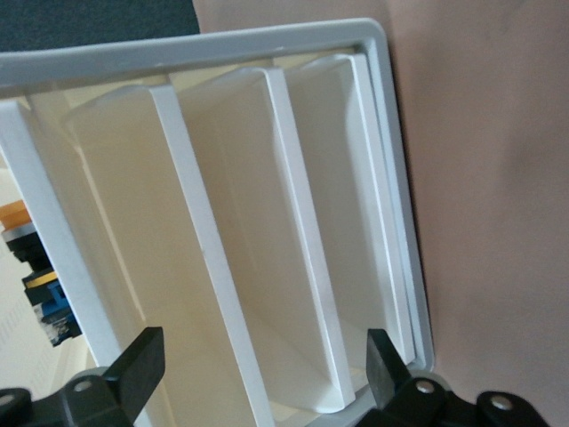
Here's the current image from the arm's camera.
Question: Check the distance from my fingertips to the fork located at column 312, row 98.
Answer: No fork in view, so I can't say.

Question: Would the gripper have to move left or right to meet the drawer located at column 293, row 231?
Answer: Right.

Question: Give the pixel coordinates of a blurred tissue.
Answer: This photo doesn't show any blurred tissue.

